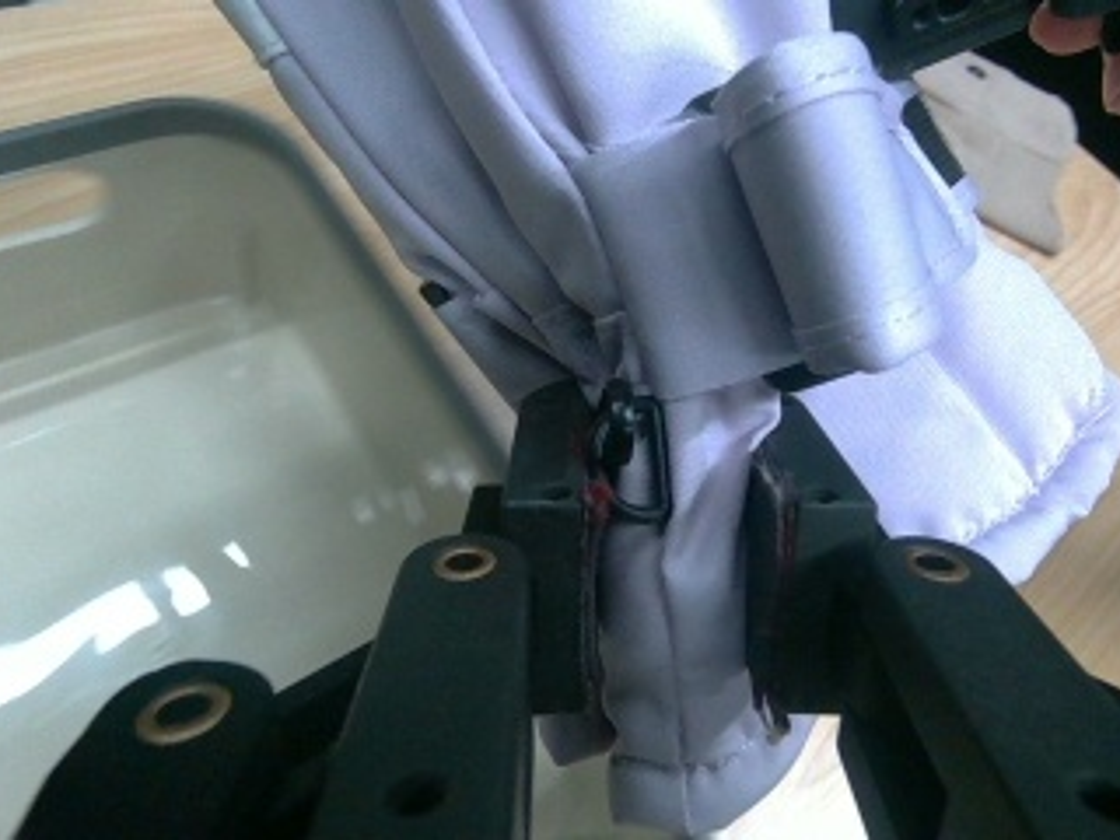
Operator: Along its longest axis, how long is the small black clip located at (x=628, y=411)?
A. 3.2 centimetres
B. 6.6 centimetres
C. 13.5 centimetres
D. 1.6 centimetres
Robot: D.
